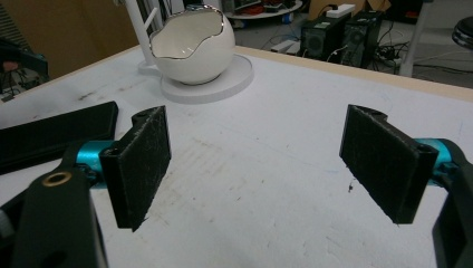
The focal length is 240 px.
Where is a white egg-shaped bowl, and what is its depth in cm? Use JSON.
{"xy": [187, 34], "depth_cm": 42.9}
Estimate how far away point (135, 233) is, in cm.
21.9
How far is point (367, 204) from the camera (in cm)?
21.2
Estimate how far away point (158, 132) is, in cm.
10.0
